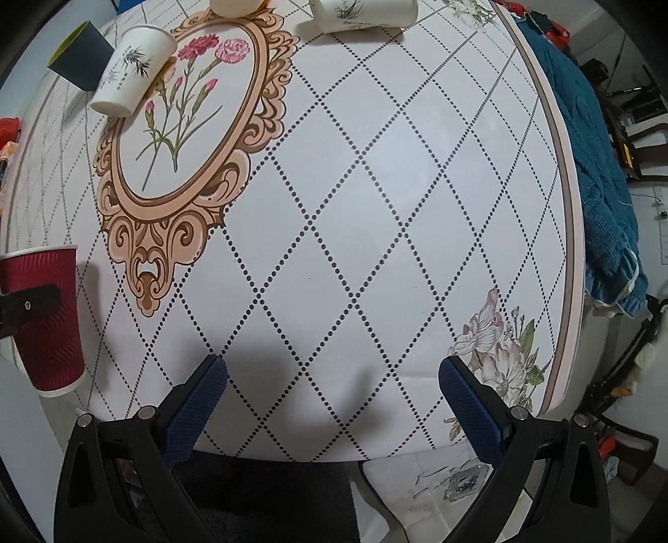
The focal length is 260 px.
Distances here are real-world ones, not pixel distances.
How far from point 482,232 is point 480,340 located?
0.09 m

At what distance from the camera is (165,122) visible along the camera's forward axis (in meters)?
0.16

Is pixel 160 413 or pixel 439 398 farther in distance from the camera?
pixel 439 398

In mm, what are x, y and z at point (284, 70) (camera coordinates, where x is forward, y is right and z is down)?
(167, -41, -188)

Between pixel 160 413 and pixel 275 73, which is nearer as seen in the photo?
pixel 160 413

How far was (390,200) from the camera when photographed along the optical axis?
18.0cm

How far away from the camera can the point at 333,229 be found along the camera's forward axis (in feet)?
0.59

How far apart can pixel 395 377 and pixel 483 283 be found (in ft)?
0.35

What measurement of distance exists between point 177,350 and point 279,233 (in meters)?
0.13

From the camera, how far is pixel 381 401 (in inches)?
7.45

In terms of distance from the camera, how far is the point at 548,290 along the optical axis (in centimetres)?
19.4

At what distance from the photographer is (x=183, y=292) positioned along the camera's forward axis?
17.6 centimetres

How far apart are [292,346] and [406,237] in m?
0.12

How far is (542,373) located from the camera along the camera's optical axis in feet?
0.66

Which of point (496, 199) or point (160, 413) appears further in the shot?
point (496, 199)

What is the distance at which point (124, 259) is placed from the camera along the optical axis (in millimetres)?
171

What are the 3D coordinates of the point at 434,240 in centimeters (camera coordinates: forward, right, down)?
(18.4, 7.8, -3.3)

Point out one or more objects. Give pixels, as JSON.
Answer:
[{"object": "teal blanket", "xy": [592, 166]}, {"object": "white printed cup", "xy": [131, 69]}]
